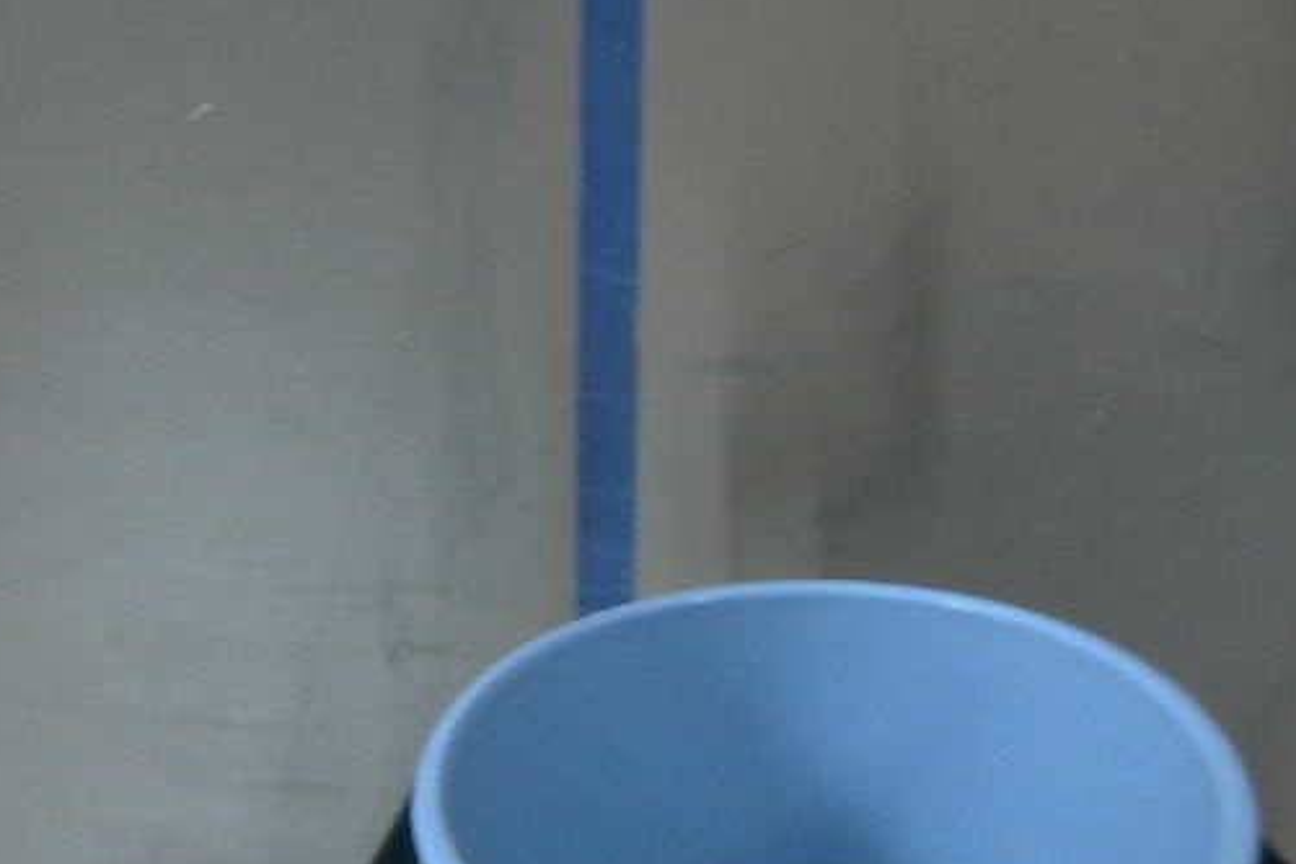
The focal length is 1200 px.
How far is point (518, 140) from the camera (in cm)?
19.3
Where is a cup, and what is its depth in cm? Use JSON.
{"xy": [792, 777], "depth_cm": 15.3}
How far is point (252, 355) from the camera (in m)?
0.198
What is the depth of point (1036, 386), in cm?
19.5
